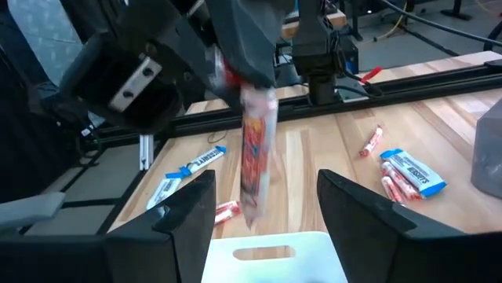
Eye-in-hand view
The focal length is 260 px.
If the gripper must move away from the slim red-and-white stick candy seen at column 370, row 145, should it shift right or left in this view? Left
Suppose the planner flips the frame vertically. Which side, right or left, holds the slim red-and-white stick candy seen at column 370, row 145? Right
